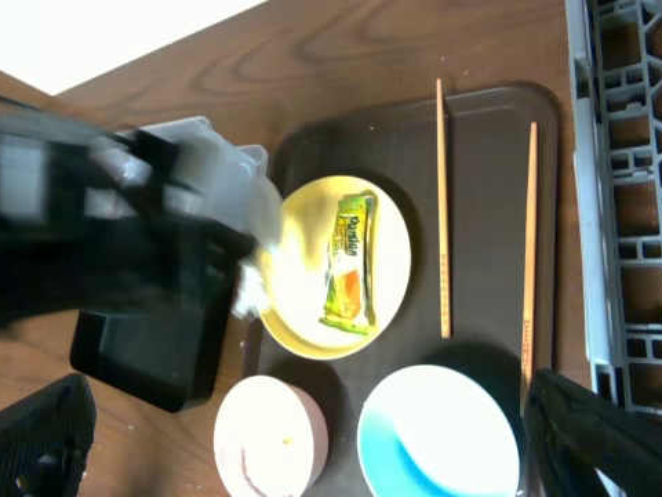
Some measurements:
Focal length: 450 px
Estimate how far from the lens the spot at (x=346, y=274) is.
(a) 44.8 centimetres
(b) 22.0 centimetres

(a)

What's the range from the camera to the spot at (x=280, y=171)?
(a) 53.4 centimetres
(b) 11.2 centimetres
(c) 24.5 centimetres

(a)

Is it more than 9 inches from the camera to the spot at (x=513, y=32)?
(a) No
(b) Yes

(b)

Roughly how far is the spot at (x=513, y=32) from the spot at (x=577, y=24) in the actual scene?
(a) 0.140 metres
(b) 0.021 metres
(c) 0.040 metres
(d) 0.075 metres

(a)

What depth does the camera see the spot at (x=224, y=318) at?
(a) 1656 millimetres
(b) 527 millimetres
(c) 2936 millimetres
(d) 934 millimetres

(b)

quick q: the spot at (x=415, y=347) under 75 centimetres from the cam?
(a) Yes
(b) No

(a)

